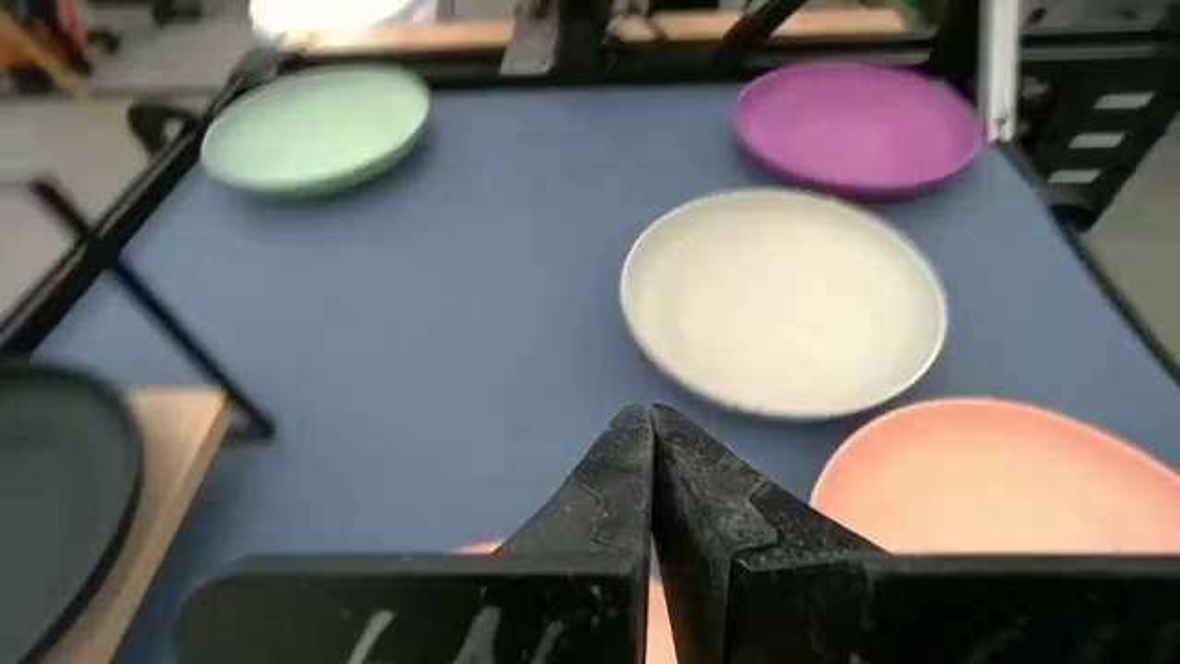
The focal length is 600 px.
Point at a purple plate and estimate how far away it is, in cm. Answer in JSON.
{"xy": [861, 130], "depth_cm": 52.4}
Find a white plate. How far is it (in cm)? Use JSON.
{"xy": [780, 294], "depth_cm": 39.5}
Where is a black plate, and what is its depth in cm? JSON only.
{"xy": [70, 441], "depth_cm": 28.3}
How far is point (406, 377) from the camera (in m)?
0.37
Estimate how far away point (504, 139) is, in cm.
54.9
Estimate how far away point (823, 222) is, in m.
0.42
